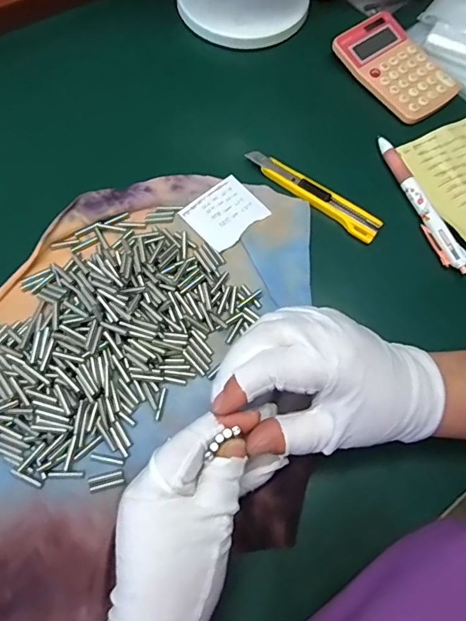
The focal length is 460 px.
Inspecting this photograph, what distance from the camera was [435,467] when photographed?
1.048ft

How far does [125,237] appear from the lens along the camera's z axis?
1.221ft

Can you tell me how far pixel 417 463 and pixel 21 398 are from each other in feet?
0.90

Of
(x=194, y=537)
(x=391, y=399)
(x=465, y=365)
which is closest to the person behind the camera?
(x=194, y=537)

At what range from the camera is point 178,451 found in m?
0.25

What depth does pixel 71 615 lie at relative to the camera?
0.917 ft

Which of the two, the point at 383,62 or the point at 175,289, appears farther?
the point at 383,62

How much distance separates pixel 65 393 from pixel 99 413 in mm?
26

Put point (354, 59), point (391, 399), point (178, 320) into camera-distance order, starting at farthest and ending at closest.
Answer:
1. point (354, 59)
2. point (178, 320)
3. point (391, 399)

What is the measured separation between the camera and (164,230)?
1.236 ft

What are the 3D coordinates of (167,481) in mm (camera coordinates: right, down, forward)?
(-34, 89, 242)

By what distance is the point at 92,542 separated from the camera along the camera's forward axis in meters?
0.29

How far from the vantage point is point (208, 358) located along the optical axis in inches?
13.35

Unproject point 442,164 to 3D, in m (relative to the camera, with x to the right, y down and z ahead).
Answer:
(0.190, -0.134, 0.419)

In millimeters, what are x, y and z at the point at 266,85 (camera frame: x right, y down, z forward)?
(37, -254, 514)

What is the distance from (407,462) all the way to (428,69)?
366 millimetres

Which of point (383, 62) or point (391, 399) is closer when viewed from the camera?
point (391, 399)

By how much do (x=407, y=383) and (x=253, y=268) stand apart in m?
0.15

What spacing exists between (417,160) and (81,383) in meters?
0.34

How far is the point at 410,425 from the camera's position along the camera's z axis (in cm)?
27.4

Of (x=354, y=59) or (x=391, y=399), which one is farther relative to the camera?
(x=354, y=59)

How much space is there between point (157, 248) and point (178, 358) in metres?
0.09

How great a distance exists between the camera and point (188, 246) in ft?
1.21
